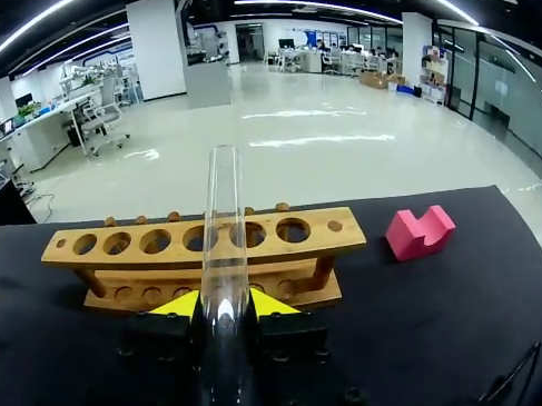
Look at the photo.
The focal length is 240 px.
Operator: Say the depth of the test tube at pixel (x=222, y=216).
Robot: 5.2 in
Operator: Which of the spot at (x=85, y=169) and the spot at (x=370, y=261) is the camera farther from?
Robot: the spot at (x=85, y=169)
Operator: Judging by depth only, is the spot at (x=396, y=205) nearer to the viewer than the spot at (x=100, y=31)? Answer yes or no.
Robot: yes
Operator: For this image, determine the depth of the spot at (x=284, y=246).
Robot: 5.4 in
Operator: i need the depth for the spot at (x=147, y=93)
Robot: 157.0 in
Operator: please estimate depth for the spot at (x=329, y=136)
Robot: 98.4 in
